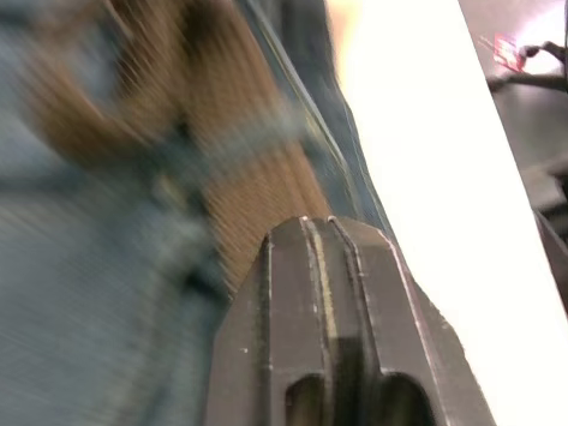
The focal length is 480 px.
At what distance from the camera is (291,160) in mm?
110

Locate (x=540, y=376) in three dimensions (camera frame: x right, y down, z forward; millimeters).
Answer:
(99, 63, 178)

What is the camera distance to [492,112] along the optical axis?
266 mm

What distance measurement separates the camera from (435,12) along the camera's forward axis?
1.015ft

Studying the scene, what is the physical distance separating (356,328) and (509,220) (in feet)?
0.608

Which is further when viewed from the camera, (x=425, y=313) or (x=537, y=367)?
(x=537, y=367)

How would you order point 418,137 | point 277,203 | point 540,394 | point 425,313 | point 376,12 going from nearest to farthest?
point 425,313 < point 277,203 < point 540,394 < point 418,137 < point 376,12

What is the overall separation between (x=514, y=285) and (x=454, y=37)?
0.173 m

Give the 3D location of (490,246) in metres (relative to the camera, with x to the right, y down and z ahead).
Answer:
(0.090, 0.015, 0.206)

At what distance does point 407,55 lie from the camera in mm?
270

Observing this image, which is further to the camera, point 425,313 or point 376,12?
point 376,12

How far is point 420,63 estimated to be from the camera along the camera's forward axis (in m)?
0.271

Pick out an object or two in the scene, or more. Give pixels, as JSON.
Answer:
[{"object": "brown strap", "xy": [249, 173]}]

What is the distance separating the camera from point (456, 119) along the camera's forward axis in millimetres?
251

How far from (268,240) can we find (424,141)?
17.7 cm

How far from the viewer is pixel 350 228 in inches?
3.12

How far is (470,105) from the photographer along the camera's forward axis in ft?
0.862

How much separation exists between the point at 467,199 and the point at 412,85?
74 millimetres
